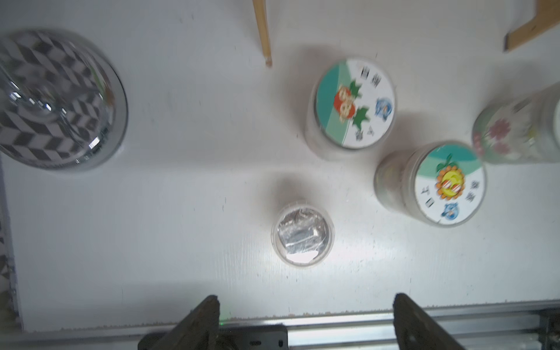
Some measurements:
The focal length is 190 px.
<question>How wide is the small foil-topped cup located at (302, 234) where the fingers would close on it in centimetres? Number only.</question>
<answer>6.4</answer>
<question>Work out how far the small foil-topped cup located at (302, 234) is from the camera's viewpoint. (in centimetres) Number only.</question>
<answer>21.3</answer>
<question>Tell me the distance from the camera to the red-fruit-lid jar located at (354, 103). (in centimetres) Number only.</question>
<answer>18.2</answer>
